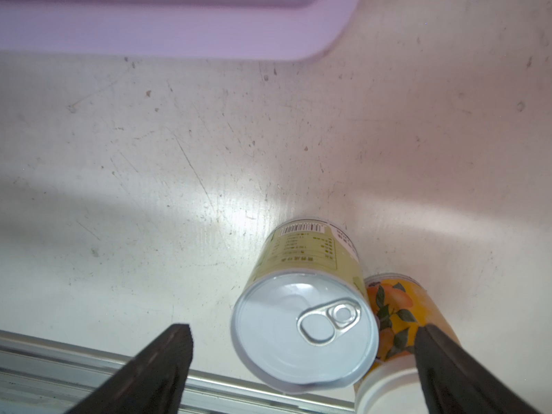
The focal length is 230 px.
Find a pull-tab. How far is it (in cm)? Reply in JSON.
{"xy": [337, 315], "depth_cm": 11.4}
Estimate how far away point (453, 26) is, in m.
0.125
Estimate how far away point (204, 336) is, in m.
0.205
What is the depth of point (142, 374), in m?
0.070
